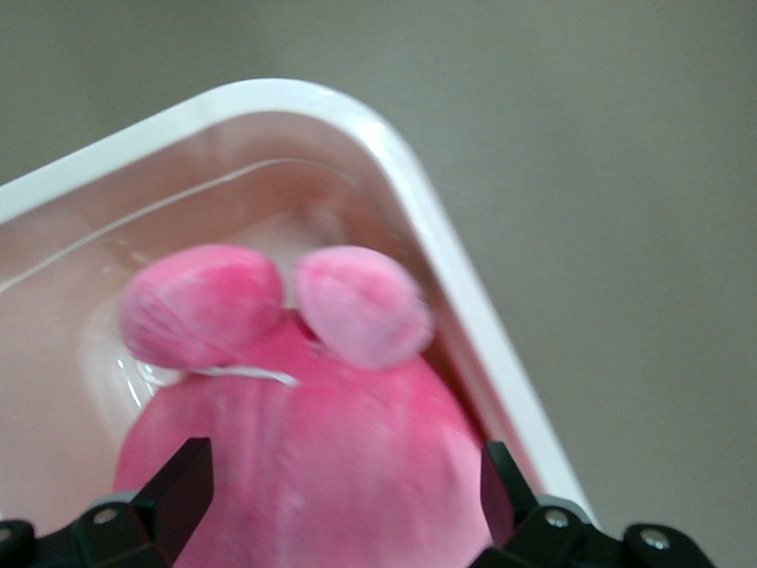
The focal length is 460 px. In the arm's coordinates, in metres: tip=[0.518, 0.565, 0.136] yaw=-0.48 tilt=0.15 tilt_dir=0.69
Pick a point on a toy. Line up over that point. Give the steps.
Toy: pixel (321, 438)
Where the gripper would land: (351, 440)
Gap right in the image: about -0.012 m
Gap up in the image: about 0.002 m
Image right, in the arm's axes = (cos(yaw), sin(yaw)) = (cos(-0.48), sin(-0.48)) = (0.887, -0.462)
Image up, in the arm's axes = (-sin(yaw), cos(yaw)) = (0.462, 0.887)
Move = gap right * image right + gap up * image up = -0.012 * (0.887, -0.462) + 0.002 * (0.462, 0.887) = (-0.010, 0.007) m
Goal = tip + move = (0.518, 0.565) + (-0.010, 0.007) = (0.508, 0.572) m
Distance to move = sqrt((-0.010)^2 + 0.007^2) = 0.012 m
Lined up to begin with (within 0.02 m)? 0.012 < 0.02, so yes
